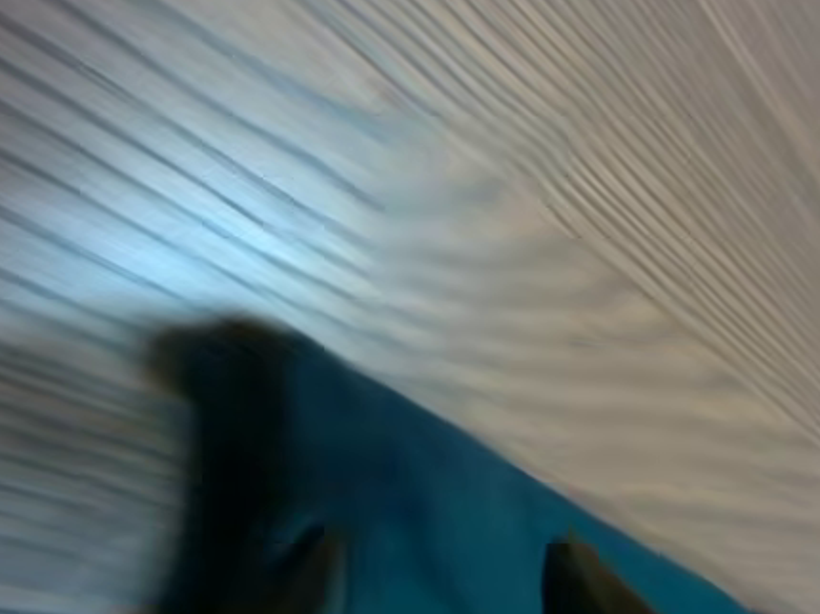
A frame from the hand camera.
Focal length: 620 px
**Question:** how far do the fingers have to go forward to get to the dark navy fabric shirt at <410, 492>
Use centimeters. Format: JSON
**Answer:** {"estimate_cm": 5.7}

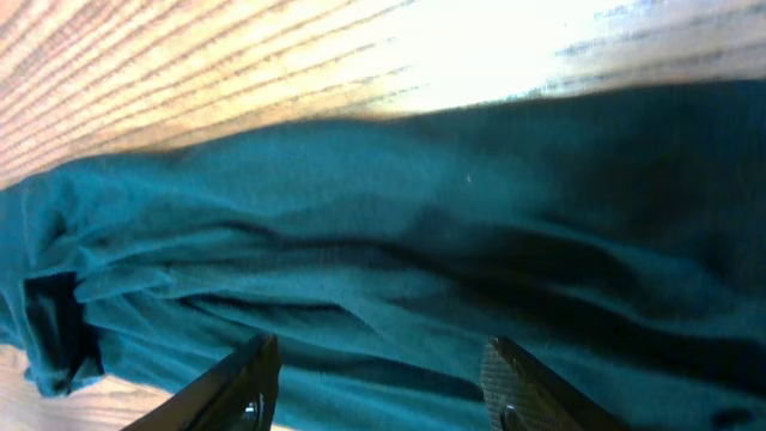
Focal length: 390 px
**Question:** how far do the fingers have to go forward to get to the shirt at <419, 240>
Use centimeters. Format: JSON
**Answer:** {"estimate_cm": 6.1}

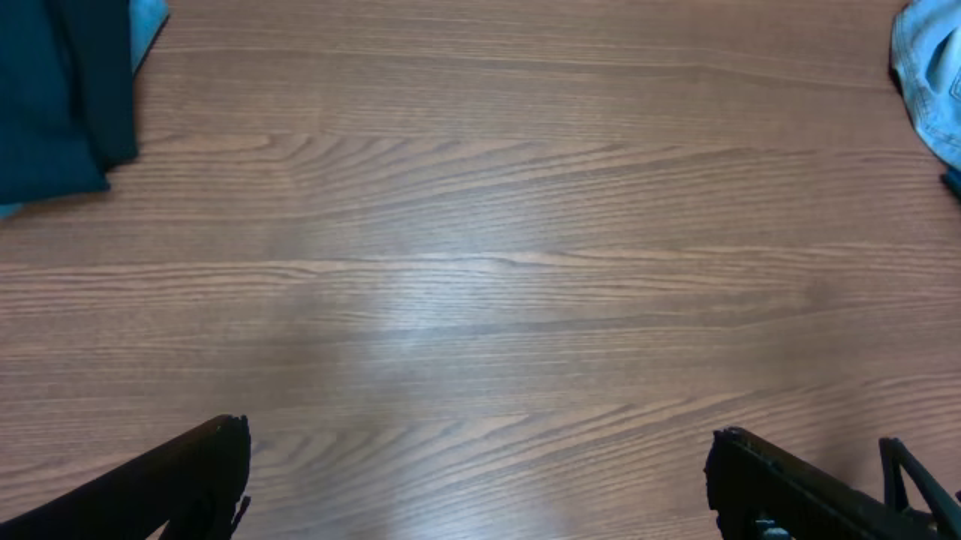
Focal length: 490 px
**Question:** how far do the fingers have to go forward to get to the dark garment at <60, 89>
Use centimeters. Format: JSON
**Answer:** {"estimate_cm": 31.5}

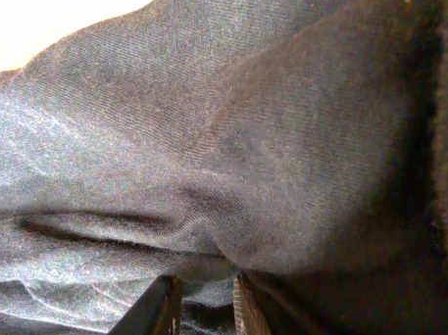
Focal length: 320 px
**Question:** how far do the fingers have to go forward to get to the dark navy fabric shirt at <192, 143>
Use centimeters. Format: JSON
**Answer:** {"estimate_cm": 0.7}

